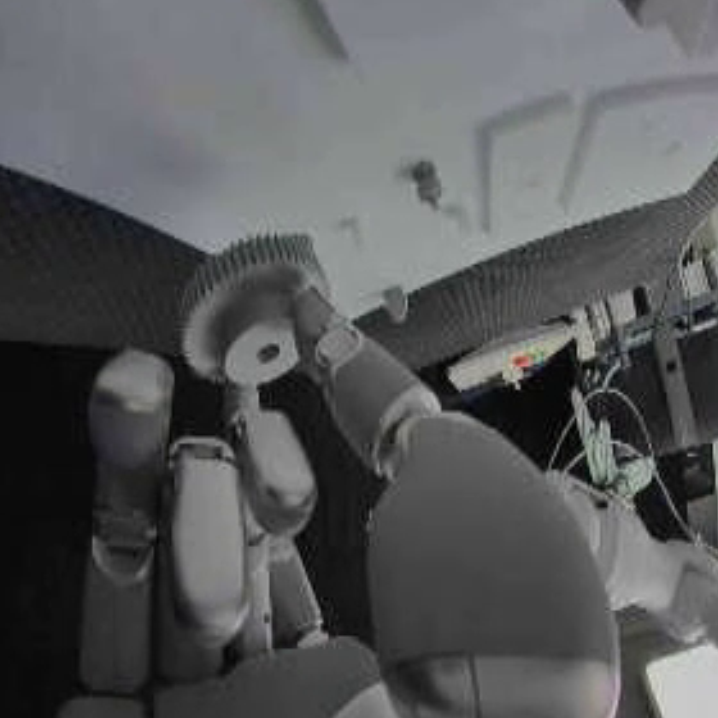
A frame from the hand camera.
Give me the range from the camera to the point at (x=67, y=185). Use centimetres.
10
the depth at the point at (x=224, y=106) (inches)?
4
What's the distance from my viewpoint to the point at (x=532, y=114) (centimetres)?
15
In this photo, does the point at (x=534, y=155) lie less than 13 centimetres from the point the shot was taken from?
no
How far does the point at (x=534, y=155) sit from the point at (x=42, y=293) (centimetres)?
28
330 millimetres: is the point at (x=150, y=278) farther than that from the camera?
no
